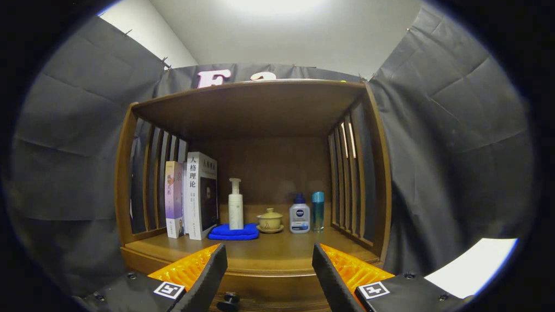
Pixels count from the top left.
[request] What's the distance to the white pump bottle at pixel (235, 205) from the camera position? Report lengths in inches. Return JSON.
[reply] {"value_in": 19.4}
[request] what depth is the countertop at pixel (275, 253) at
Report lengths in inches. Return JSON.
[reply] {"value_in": 12.9}
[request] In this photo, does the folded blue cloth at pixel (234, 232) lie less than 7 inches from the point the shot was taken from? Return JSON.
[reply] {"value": false}
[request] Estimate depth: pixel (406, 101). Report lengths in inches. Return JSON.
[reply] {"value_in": 39.3}
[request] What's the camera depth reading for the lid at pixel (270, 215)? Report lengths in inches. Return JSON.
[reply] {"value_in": 19.8}
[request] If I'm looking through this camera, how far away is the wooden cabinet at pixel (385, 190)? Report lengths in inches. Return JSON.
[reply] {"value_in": 10.2}
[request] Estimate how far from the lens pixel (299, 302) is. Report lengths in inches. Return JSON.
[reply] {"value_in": 8.1}
